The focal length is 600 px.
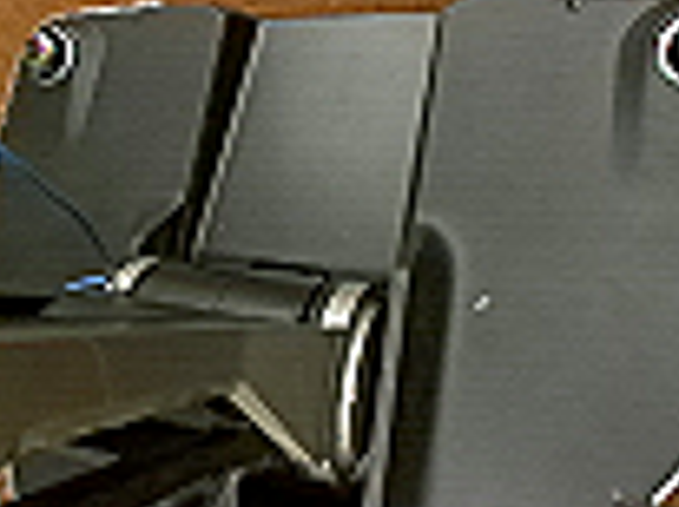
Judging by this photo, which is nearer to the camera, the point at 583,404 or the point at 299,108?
the point at 583,404

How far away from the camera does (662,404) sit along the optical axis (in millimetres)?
367

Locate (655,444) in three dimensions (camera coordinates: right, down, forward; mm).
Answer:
(192, 116, 364)

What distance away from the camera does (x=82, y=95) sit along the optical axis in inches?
21.41

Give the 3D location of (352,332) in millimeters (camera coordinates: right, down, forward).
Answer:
(7, 45, 336)

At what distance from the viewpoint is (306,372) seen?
0.308 m

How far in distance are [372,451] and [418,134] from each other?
24.3 centimetres

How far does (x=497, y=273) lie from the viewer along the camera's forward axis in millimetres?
402

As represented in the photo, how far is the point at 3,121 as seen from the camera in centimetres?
56.9

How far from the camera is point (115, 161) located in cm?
51.9

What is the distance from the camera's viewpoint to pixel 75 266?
51.0 cm

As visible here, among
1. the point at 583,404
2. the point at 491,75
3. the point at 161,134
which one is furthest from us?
the point at 161,134

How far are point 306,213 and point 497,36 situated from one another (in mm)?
197

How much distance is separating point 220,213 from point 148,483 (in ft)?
0.987

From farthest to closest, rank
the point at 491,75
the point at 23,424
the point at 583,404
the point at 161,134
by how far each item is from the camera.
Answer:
the point at 161,134, the point at 491,75, the point at 583,404, the point at 23,424

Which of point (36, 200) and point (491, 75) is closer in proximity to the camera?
point (491, 75)

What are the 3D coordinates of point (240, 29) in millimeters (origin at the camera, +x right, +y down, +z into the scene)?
(-89, -202, 534)

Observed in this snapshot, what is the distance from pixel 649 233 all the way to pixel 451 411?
17.2 centimetres

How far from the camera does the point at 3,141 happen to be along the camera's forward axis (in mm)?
566

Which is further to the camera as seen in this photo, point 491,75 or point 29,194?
point 29,194

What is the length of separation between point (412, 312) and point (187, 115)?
25.8cm

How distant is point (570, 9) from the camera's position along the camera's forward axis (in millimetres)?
430

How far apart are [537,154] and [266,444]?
10.40 inches
